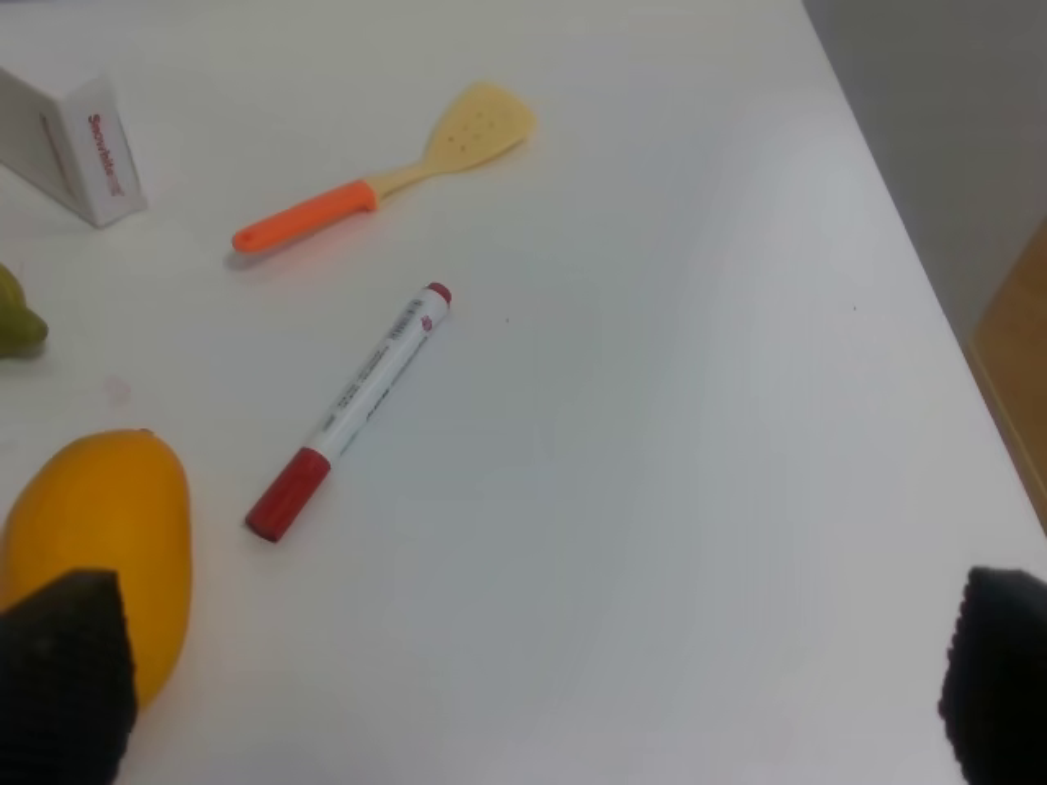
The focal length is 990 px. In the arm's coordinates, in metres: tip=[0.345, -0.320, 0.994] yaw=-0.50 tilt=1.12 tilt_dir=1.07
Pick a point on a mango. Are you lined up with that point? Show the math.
Mango: pixel (90, 542)
Spot straight below the gripper: below the image
Gap right in the image ≈ -0.138 m
Gap up in the image ≈ 0.127 m
Image right, in the arm's axes = (cos(yaw), sin(yaw)) = (cos(-0.50), sin(-0.50)) = (0.878, -0.479)
Image up, in the arm's axes = (-sin(yaw), cos(yaw)) = (0.479, 0.878)
Move = gap right × image right + gap up × image up = -0.138 × (0.878, -0.479) + 0.127 × (0.479, 0.878) = (-0.060, 0.178) m
Target = tip + move = (0.345, -0.320) + (-0.060, 0.178) = (0.285, -0.142) m
Length of the move = √((-0.060)² + 0.178²) = 0.188 m
Lined up (within 0.02 m)? 0.188 ≥ 0.02, so no
